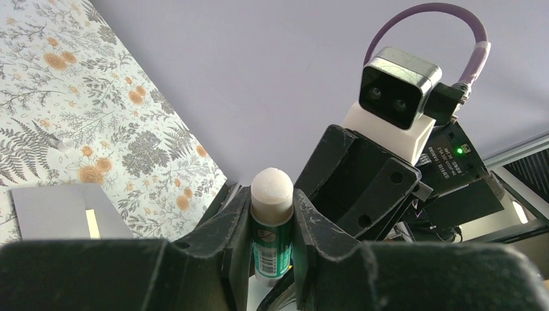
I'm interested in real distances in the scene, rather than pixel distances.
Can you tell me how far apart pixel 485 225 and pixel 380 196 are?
16.770 ft

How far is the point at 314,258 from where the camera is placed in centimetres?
6.6

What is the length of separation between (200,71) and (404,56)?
2.430 ft

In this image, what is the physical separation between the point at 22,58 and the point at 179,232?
17.93 inches

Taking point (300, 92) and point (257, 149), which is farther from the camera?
point (257, 149)

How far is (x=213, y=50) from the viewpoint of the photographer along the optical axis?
0.789 m

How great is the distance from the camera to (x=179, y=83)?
0.846 metres

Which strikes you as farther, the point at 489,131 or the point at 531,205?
the point at 531,205

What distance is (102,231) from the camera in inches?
19.41

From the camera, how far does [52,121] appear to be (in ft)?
1.676

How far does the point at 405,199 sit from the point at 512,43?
0.738 meters

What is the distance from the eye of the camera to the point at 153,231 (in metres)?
0.584

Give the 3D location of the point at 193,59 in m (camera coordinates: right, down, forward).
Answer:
(-0.239, -0.287, 0.809)

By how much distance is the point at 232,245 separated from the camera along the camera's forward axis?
77 millimetres

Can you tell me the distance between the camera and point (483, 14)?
25.26 inches

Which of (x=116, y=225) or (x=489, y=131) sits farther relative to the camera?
(x=489, y=131)

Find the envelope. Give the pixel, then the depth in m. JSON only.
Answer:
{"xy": [55, 210], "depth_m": 0.441}

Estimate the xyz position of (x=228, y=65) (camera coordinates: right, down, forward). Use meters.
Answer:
(-0.137, -0.267, 0.801)
